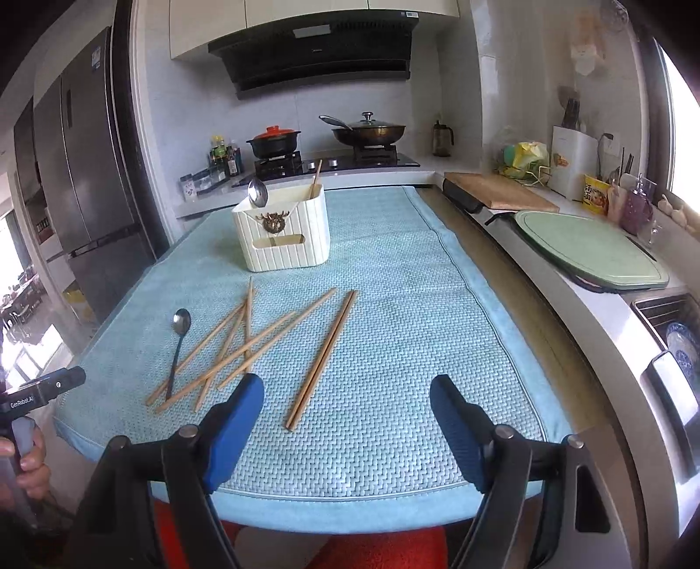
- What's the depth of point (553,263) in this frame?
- 31.2cm
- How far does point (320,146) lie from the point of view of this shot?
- 129.5cm
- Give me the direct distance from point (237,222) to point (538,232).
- 53.4cm
